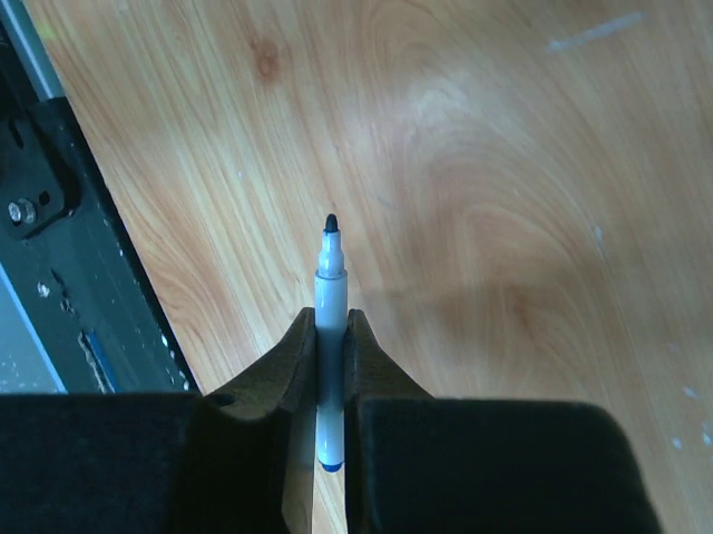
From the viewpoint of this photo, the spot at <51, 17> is twenty centimetres away.
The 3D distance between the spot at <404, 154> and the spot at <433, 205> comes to two centimetres.
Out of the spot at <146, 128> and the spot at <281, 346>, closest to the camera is the spot at <281, 346>.
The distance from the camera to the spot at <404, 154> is fourteen centimetres.
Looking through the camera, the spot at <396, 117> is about fourteen centimetres away.
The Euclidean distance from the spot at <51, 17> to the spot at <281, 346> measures twenty-one centimetres.
